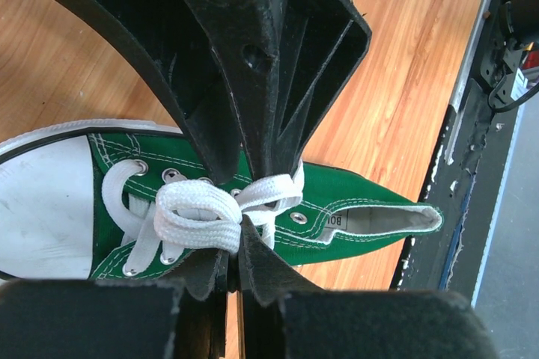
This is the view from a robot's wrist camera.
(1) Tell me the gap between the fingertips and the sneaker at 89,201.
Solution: I'd put it at 0.066 metres.
